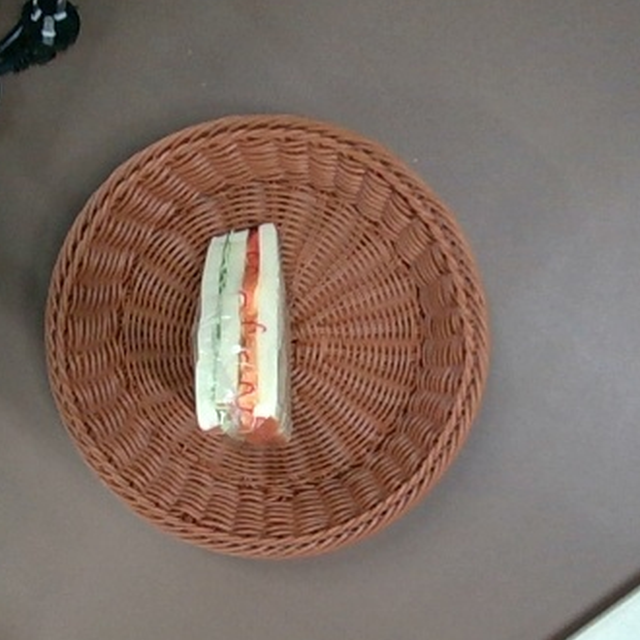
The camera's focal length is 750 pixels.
| width of the basket at pixel (390, 431) | 29.2 cm |
| sandwich (x, y) | (241, 332) |
